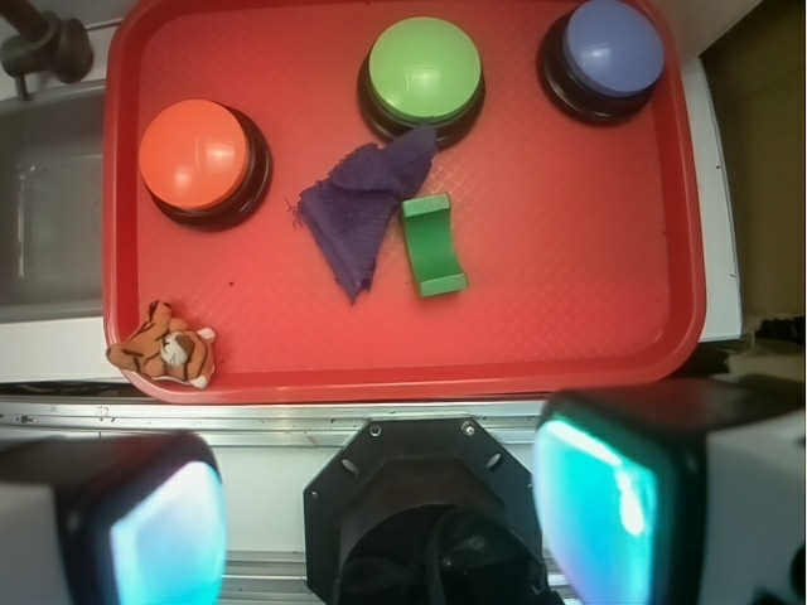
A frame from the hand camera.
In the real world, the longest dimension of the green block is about 6 cm.
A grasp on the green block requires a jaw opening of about 3 cm.
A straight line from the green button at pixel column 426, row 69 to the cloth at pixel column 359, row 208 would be 9 cm long.
